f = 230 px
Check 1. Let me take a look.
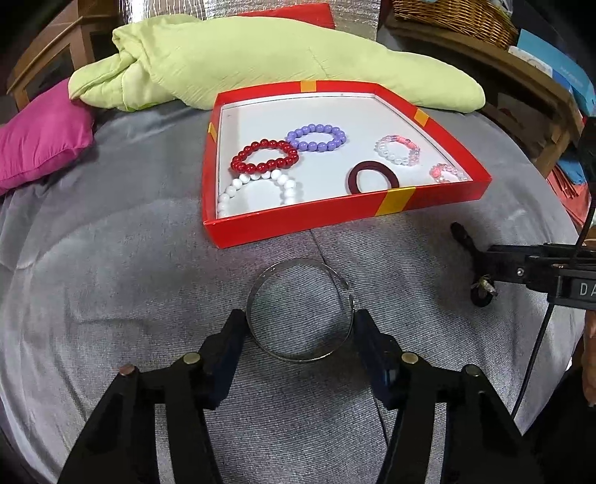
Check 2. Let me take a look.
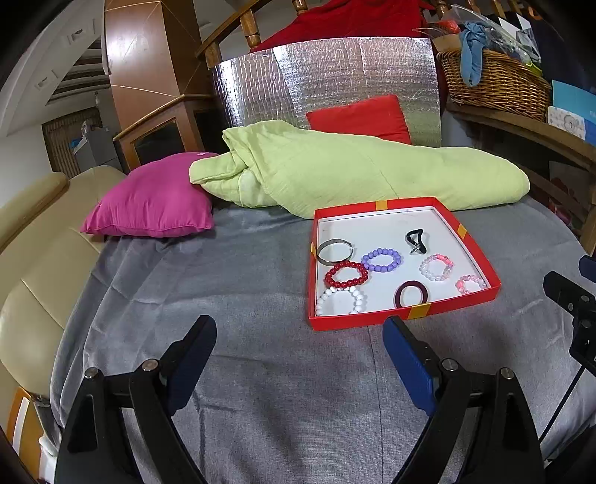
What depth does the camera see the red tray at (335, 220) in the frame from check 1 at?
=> 6.3 inches
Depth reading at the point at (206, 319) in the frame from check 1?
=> 5.0 inches
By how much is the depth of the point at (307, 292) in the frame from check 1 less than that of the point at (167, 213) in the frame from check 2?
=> 13.7 inches
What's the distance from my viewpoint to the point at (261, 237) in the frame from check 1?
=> 6.1 inches
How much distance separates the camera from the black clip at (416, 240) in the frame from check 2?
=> 14.1 inches
